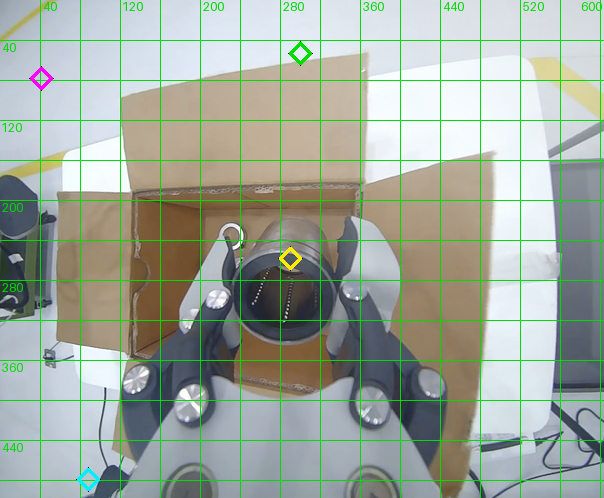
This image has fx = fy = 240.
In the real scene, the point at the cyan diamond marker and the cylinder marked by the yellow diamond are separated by 234.4 centimeters, point to point.
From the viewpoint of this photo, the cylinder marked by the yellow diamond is 10.0 centimeters away.
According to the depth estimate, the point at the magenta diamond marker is 137.0 centimeters from the camera.
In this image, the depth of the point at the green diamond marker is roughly 99.6 centimeters.
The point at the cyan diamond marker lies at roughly 130.9 centimeters from the camera.
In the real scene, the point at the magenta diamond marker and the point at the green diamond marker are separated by 191.0 centimeters, point to point.
